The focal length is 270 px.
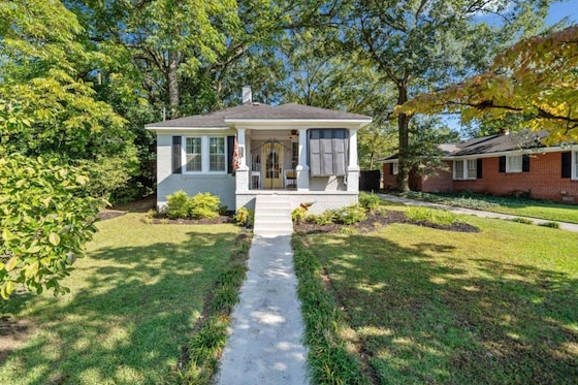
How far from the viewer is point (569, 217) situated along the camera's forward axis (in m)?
10.1

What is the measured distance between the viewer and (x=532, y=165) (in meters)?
15.1

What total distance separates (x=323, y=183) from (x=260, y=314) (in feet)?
25.9

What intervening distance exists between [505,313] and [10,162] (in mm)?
6045

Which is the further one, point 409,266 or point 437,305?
point 409,266

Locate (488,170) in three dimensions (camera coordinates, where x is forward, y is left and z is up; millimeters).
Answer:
(17440, -12562, 1369)

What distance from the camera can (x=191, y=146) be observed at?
11.0 metres

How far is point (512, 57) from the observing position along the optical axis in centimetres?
264

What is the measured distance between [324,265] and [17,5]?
13.2 m

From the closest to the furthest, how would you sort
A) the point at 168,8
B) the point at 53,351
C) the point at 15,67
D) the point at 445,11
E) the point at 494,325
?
the point at 53,351, the point at 494,325, the point at 15,67, the point at 168,8, the point at 445,11

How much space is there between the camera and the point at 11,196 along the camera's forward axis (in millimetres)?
2346

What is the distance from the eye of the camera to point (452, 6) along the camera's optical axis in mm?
14483

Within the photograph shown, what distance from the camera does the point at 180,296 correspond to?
3.90 m

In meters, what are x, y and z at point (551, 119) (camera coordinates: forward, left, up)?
(3.15, -2.95, 0.83)

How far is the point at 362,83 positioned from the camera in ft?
73.0

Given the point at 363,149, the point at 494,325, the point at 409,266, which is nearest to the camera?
the point at 494,325

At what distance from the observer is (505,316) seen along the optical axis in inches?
138

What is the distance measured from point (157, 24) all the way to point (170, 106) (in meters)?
4.10

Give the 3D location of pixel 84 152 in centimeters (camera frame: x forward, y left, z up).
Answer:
(1080, 867, 170)

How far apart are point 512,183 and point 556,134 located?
16.2m

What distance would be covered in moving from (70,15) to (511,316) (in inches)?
605

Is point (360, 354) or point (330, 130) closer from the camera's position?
point (360, 354)

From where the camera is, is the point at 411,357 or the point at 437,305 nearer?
the point at 411,357
